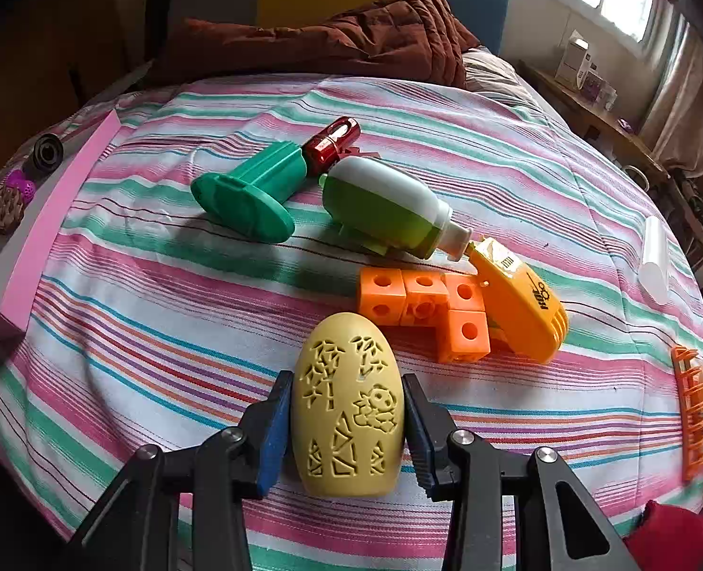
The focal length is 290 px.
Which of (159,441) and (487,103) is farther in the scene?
(487,103)

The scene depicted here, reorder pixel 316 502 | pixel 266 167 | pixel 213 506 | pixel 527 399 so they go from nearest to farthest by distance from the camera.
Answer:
pixel 213 506 → pixel 316 502 → pixel 527 399 → pixel 266 167

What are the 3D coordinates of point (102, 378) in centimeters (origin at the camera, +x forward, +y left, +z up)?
(10.3, 12.7, -4.5)

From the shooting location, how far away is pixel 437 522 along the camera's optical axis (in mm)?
88

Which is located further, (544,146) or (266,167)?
(544,146)

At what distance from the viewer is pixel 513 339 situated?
132mm

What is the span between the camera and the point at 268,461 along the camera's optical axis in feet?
0.231

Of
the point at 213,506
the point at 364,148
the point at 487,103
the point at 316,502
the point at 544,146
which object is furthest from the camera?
the point at 487,103

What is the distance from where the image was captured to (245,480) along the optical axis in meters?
0.059

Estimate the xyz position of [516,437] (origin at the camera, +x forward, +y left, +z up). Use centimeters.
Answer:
(11.1, -8.1, -7.2)

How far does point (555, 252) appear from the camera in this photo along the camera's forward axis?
0.612ft

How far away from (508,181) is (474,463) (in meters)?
0.241

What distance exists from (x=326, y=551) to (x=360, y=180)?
161 mm

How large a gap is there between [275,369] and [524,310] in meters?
0.119

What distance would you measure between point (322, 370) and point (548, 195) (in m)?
0.266

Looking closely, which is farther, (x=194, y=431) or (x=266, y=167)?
(x=266, y=167)

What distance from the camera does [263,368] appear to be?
0.122 m

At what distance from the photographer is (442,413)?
0.087 meters

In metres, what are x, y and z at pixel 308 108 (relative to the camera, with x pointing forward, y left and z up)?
(0.256, 0.042, 0.180)

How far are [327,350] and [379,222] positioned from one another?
2.53 inches

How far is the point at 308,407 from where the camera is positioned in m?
0.095

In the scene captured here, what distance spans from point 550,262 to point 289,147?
19.7cm

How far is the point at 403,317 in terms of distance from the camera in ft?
0.433
